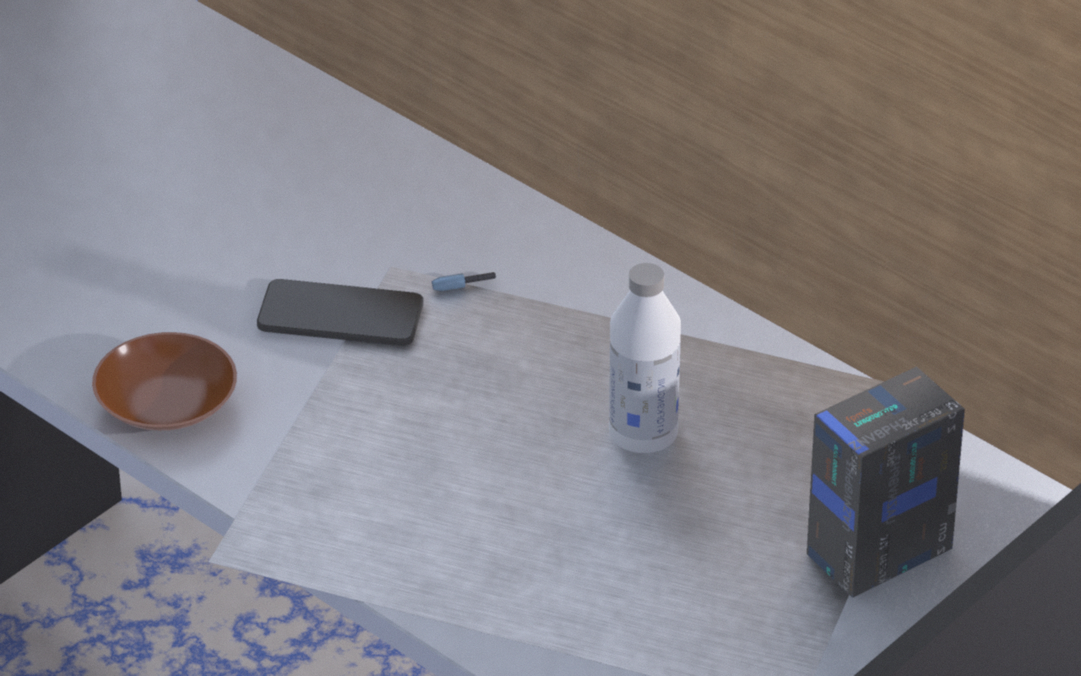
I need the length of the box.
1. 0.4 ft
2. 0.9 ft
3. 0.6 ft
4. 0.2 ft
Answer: 3. 0.6 ft
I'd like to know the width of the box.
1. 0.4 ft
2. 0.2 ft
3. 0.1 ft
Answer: 1. 0.4 ft
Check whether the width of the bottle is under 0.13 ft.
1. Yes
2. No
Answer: 2. No
